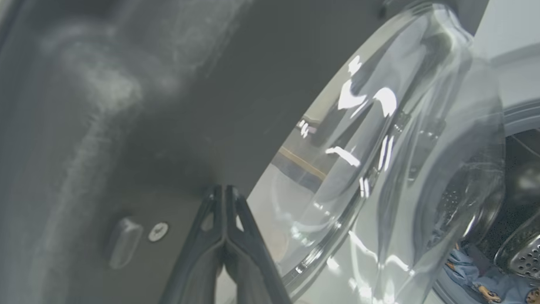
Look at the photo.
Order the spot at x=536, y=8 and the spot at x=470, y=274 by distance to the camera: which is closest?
Checking the spot at x=536, y=8 against the spot at x=470, y=274, the one with less depth is the spot at x=536, y=8.
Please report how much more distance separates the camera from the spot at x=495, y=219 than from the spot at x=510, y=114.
Compared with the spot at x=510, y=114, the spot at x=495, y=219 is farther from the lens by 319 mm.
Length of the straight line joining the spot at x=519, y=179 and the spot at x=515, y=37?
distance from the spot at x=519, y=179 to the spot at x=515, y=37 is roughly 446 mm
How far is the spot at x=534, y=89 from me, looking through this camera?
Relative to the camera, the spot at x=534, y=89 sits at a depth of 356 mm.
